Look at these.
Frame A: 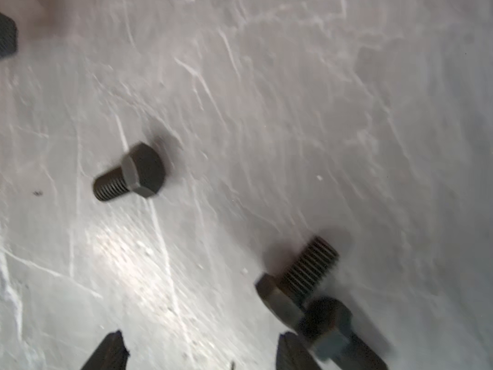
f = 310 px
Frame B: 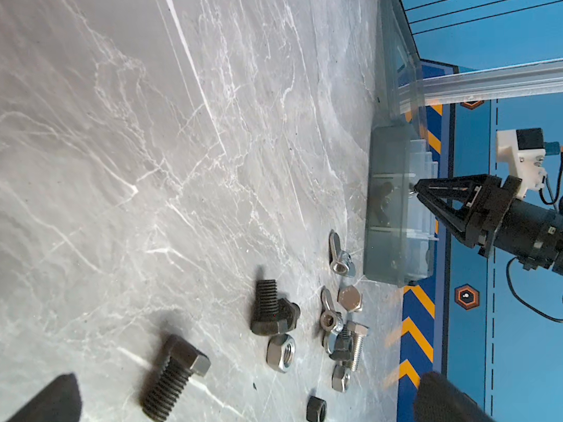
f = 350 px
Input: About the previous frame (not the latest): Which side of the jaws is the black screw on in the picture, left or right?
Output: left
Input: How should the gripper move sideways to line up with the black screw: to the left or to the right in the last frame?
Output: left
